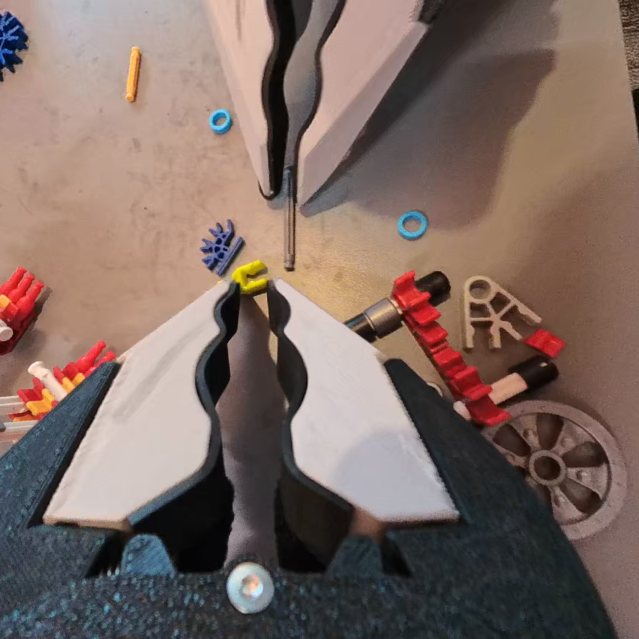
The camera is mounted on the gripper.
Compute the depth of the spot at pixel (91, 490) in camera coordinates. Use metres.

0.061

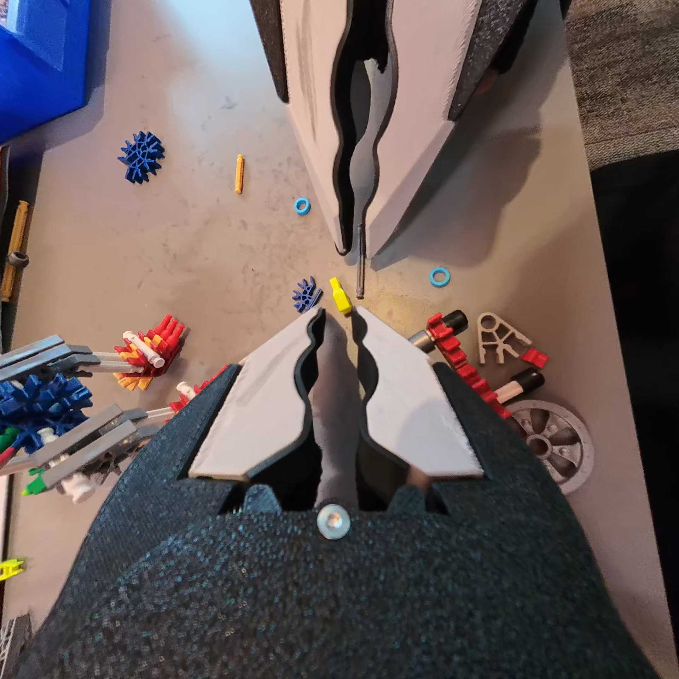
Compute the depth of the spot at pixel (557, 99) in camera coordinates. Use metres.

0.140

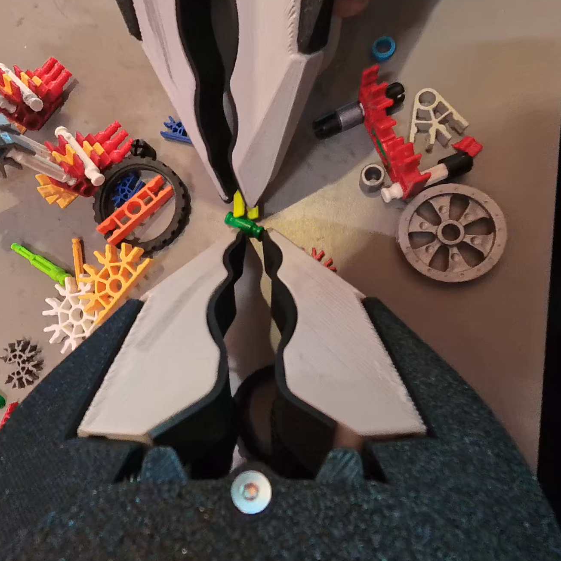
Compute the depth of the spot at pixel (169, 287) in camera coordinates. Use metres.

0.098

